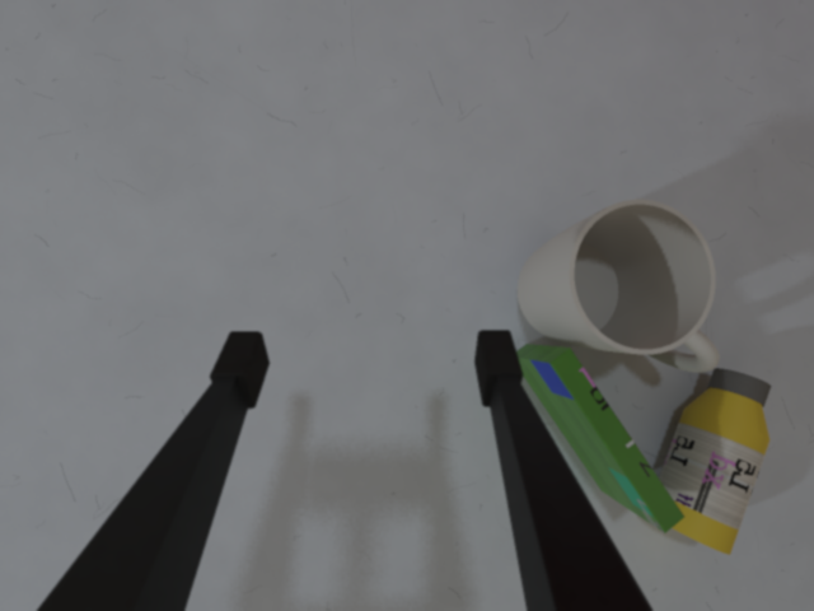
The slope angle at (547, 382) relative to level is 90°.
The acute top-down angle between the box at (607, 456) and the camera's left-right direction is 55°.
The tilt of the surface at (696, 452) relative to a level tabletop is 64°.
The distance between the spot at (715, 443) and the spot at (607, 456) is 3.0 inches.
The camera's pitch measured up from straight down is 7°.
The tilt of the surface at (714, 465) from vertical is 52°.
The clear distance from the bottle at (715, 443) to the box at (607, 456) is 0.6 inches.
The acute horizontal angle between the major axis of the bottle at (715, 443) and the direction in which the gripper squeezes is 66°.
